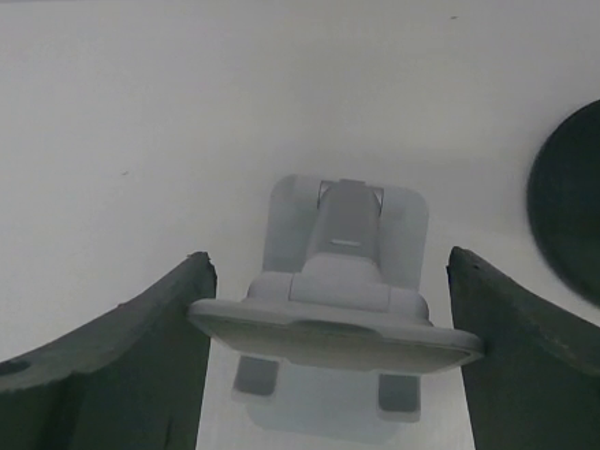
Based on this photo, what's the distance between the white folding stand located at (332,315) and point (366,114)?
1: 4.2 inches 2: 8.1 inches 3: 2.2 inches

2

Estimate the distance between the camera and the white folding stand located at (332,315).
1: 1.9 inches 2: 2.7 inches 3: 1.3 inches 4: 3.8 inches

4

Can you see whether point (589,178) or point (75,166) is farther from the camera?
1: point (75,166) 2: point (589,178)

1

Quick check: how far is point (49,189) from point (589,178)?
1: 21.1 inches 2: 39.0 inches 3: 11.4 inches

3

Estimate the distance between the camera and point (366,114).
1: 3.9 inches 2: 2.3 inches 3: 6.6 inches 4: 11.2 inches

4

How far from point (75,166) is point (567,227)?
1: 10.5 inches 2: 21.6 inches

1

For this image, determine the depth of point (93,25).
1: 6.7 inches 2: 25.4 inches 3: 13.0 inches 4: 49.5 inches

3

